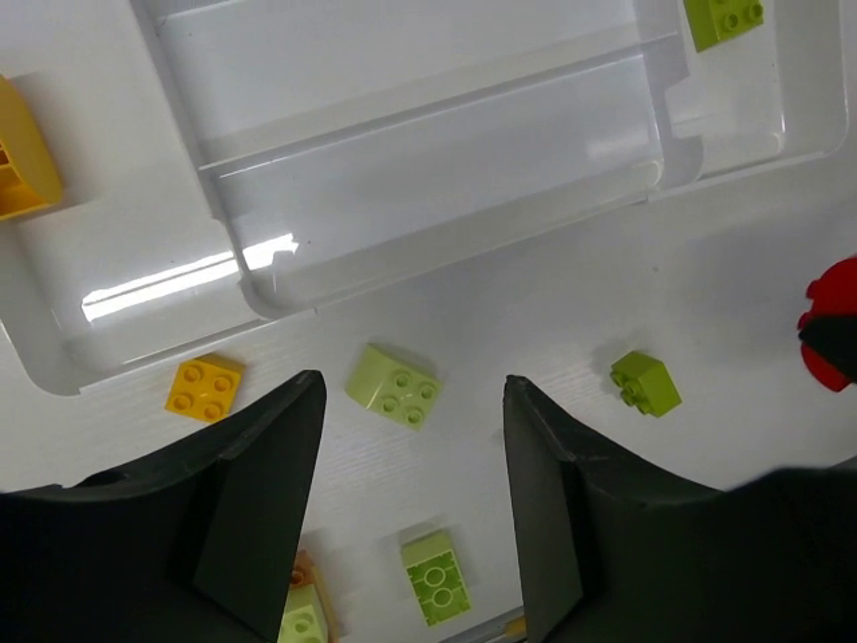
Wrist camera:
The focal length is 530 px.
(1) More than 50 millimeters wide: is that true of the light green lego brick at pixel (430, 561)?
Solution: No
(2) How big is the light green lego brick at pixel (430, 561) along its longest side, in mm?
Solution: About 53 millimeters
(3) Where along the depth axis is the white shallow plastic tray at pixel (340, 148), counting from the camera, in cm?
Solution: About 28.6 centimeters
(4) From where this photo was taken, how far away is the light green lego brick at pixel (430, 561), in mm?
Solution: About 321 millimeters
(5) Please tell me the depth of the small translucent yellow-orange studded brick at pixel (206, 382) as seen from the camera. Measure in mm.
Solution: About 279 millimeters
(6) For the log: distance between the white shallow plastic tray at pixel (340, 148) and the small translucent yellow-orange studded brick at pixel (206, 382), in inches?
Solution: About 5.7 inches
